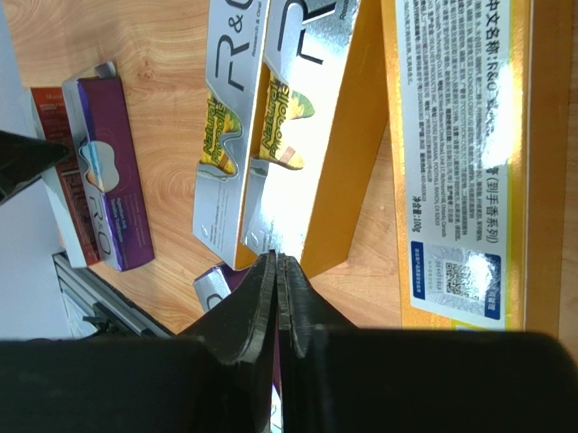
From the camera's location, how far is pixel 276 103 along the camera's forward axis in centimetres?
19.4

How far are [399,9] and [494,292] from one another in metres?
0.101

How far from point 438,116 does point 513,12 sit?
36 mm

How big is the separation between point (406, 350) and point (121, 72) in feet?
1.352

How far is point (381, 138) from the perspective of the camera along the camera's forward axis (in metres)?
0.205

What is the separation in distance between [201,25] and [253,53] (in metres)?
0.110

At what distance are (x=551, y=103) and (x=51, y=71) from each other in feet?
1.832

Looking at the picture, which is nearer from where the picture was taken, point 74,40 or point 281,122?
point 281,122

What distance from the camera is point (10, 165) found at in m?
0.387

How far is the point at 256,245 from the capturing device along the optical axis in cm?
23.3

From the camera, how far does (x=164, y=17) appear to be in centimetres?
30.9

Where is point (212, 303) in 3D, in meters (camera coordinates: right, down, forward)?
(-0.053, 0.060, 0.288)

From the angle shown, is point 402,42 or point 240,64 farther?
point 240,64

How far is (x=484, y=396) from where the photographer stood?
31 mm

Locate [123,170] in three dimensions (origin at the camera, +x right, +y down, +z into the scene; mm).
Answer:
(-161, -44, 402)

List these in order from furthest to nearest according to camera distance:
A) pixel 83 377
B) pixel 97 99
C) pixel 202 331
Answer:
pixel 97 99 → pixel 202 331 → pixel 83 377

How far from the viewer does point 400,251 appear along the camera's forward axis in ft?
0.550

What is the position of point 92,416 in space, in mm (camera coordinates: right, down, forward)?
(-14, 14, 30)

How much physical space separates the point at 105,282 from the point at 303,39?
1.725ft

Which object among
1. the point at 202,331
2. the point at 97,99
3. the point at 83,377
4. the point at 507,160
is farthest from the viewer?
the point at 97,99

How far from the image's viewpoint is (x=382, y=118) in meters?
0.195

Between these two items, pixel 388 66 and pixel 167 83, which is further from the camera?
pixel 167 83

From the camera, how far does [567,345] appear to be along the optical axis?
17.1 centimetres
